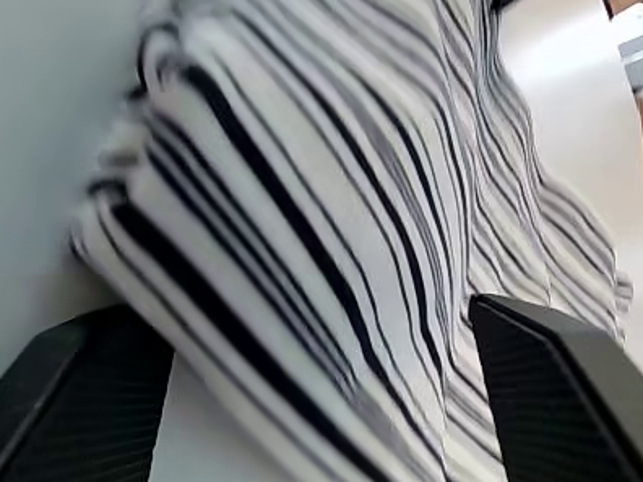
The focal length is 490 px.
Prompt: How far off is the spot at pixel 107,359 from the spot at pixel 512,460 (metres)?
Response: 0.067 metres

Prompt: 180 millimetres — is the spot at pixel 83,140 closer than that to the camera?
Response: yes

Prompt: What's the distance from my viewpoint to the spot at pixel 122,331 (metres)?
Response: 0.075 metres from the camera.

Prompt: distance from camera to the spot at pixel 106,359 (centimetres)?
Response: The depth is 7.2 centimetres.

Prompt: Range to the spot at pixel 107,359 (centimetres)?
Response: About 7.2 centimetres.

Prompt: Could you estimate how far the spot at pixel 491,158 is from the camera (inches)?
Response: I'd say 8.4 inches.

